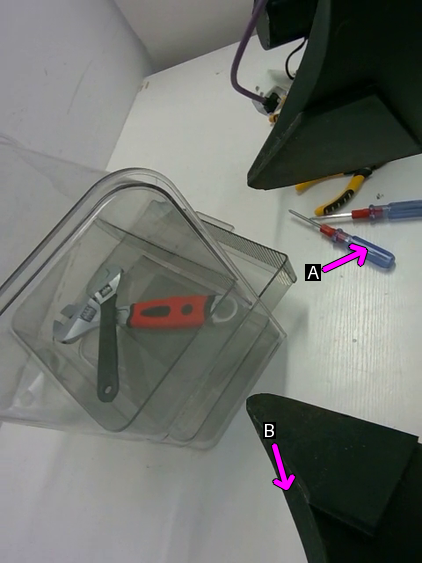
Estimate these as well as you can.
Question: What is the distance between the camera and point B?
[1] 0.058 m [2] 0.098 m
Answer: 2

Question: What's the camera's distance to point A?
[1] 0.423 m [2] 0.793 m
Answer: 1

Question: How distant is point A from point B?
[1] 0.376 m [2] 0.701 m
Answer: 1

